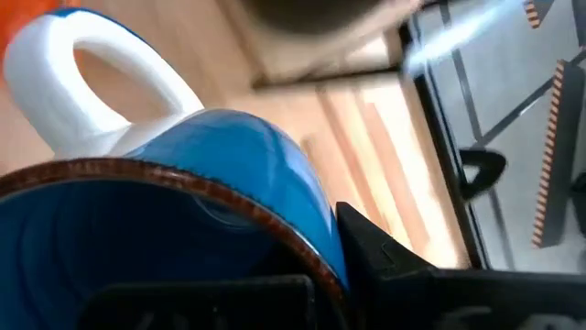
Estimate depth: the blue mug at [183, 183]. Answer in mm.
Approx. 57 mm.

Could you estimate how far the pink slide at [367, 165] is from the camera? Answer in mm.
I can't tell, because I don't see any pink slide.

